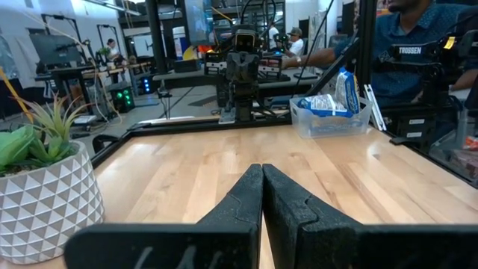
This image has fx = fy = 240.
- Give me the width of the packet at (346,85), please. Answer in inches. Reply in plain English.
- From the image, the width of the packet at (346,85) is estimated at 2.1 in.
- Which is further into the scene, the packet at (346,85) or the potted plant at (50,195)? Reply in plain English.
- Of the two, the packet at (346,85) and the potted plant at (50,195), the farther is the packet.
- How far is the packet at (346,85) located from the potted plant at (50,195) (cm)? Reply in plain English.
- As the crow flies, the packet at (346,85) to the potted plant at (50,195) is 63.1 cm.
